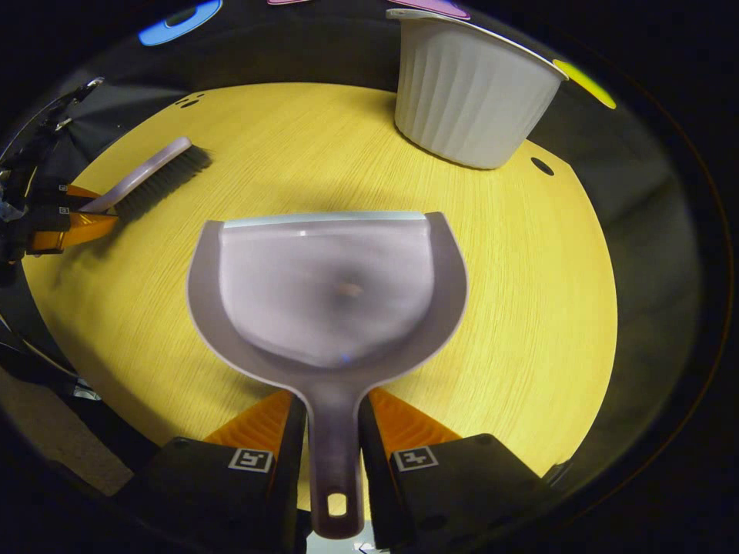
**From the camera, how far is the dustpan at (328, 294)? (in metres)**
0.170

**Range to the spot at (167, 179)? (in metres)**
0.209

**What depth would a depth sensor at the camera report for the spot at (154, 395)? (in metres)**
0.127

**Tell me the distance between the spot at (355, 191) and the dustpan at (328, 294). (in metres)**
0.134

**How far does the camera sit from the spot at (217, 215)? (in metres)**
0.210

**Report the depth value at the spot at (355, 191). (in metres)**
0.240

